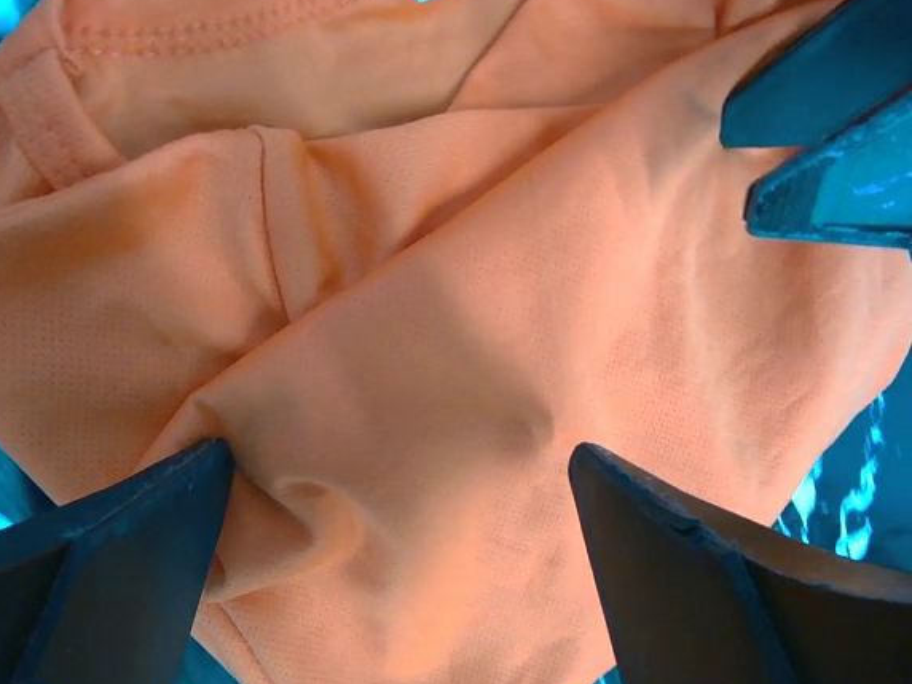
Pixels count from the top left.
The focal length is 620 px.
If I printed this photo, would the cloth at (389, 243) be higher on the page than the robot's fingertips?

Yes.

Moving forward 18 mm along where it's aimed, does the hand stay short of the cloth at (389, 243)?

Yes.

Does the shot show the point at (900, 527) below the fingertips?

Yes.

